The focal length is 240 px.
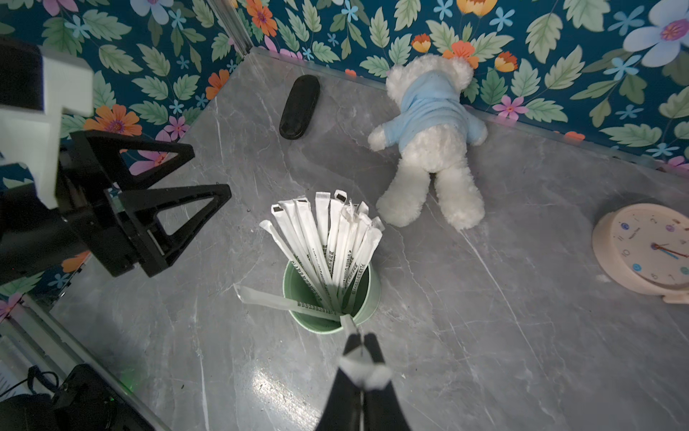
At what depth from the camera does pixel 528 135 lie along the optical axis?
0.466 metres

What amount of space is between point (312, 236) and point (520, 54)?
41.5 cm

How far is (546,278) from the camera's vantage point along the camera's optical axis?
38.0 cm

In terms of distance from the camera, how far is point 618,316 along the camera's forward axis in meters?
0.350

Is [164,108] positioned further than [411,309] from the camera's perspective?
Yes

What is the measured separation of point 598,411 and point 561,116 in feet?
1.368

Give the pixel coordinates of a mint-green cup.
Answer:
[374, 294]

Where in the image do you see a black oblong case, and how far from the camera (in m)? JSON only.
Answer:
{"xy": [300, 106], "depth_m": 0.528}

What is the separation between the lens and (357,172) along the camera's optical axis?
0.491m

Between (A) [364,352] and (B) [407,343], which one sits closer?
(A) [364,352]

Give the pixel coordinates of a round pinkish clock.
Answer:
(644, 249)

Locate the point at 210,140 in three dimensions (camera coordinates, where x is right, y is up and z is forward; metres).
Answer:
(-0.349, 0.156, 0.580)

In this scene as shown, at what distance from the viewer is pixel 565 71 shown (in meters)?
0.369

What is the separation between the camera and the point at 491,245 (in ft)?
1.339

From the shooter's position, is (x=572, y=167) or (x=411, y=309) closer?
(x=411, y=309)

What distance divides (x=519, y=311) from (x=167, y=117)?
0.855m

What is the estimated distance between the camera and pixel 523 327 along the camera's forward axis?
14.25 inches

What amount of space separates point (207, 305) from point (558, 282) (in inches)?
23.28

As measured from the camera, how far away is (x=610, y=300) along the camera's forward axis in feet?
1.176

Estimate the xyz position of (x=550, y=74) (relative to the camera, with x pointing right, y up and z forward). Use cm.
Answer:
(30.8, 19.9, 38.1)
